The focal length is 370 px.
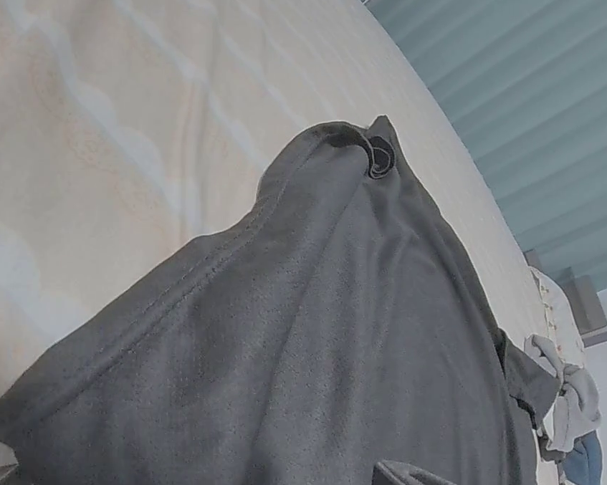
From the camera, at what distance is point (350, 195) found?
0.260 metres

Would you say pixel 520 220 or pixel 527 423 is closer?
pixel 527 423

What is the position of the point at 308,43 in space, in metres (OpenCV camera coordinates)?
(0.013, -0.211, 0.382)

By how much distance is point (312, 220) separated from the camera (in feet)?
0.644

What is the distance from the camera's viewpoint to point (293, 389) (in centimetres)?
14.2

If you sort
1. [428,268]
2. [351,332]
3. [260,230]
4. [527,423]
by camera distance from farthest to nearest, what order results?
1. [527,423]
2. [428,268]
3. [351,332]
4. [260,230]

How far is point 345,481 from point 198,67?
0.746 ft

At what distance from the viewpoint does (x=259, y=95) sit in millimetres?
242

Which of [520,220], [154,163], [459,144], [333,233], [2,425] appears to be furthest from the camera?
[520,220]

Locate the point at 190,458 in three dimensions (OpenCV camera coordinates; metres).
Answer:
(-0.031, 0.065, 0.096)

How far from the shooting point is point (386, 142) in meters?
0.342

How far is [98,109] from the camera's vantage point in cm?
13.2

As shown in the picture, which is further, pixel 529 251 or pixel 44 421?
pixel 529 251

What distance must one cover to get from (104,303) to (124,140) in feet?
0.234

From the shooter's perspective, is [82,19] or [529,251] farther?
[529,251]

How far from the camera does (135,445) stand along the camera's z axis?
0.278 ft

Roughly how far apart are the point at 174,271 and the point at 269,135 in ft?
0.429

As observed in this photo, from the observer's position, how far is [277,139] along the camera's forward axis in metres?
0.235

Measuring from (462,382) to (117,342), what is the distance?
12.11 inches

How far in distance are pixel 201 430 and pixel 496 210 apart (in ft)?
4.240

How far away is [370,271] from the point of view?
24.5cm

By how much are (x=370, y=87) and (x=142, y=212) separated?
0.440 metres

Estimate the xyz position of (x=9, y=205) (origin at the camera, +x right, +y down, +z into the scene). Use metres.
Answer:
(-0.086, -0.014, 0.088)
